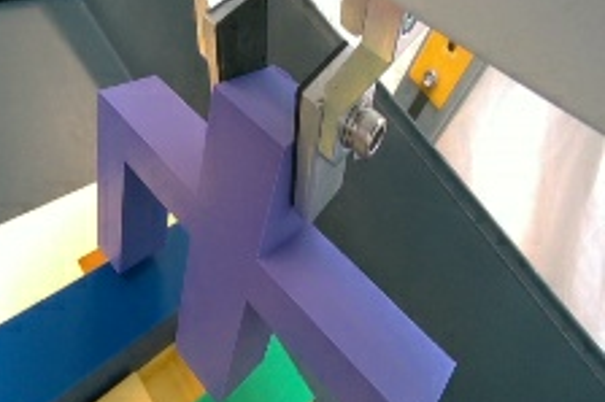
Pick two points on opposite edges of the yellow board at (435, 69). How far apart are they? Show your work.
True size ≈ 3.2 cm
Opposite edges: (416, 57), (457, 82)
Apparent size = √((457 − 416)² + (82 − 57)²) = 48 px
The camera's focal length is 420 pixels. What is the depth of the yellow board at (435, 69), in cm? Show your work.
Depth = focal length × true size ÷ apparent size = 420 × 3.2 ÷ 48 = 28.0 cm
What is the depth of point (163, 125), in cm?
17.5
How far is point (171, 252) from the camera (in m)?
0.24
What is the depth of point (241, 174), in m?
0.14
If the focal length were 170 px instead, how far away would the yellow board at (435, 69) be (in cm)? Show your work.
Depth = focal length × true size ÷ apparent size = 170 × 3.2 ÷ 48 = 11.3 cm
